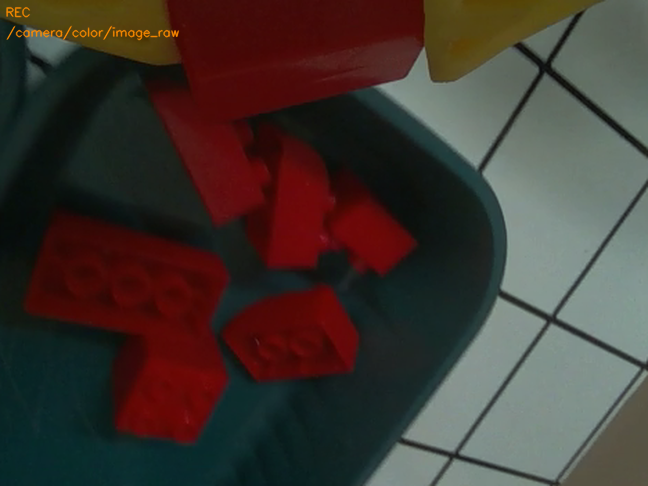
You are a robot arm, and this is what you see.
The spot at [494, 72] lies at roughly 24.0 centimeters from the camera.
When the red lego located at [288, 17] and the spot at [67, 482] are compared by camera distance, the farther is the spot at [67, 482].
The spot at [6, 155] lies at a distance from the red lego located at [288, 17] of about 8.7 centimeters.
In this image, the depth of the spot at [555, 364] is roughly 33.0 centimeters.
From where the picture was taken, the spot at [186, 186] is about 20.9 centimeters away.
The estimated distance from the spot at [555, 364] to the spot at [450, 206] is 18.0 centimeters.
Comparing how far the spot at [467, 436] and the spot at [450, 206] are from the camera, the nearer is the spot at [450, 206].
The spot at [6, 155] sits 12.4 centimeters from the camera.
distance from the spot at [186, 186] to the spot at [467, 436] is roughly 22.9 centimeters
